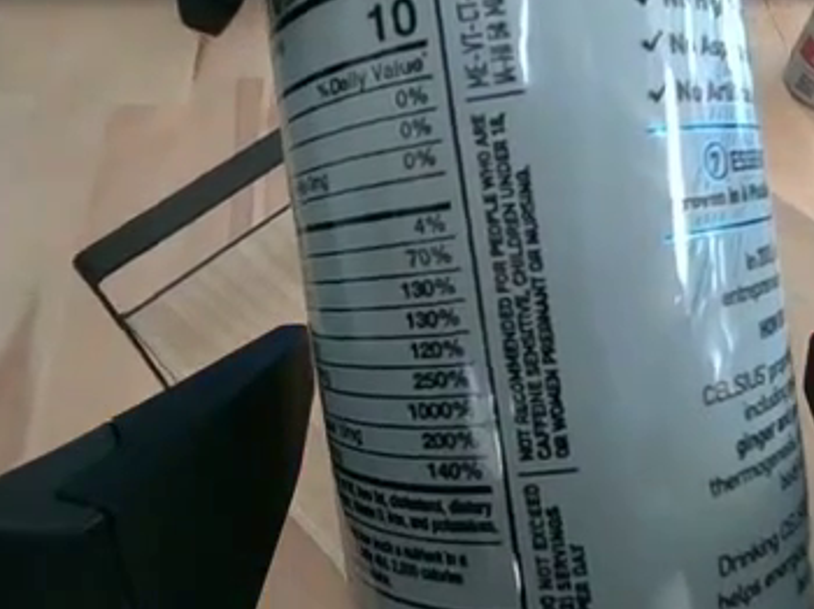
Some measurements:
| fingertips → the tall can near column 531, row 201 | 0.046 m |
